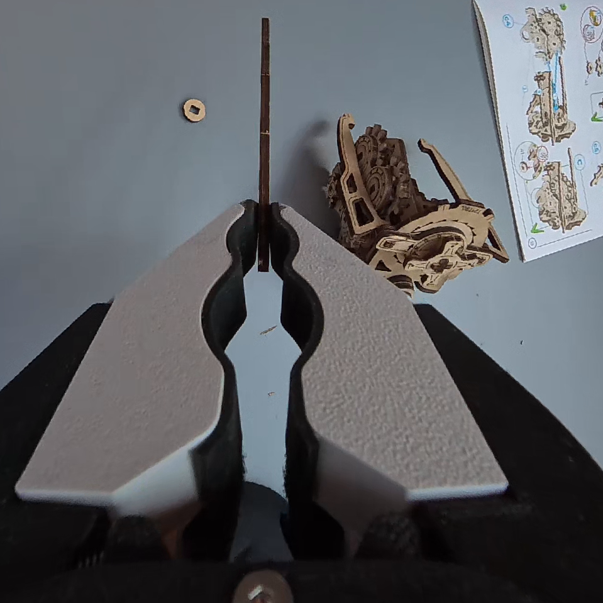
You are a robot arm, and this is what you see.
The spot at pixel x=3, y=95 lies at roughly nineteen centimetres from the camera.
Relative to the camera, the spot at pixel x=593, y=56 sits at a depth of thirty-one centimetres.
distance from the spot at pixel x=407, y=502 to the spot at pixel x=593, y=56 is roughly thirty-five centimetres
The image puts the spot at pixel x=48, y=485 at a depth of seven centimetres.
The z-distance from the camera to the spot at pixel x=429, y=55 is twenty-seven centimetres.
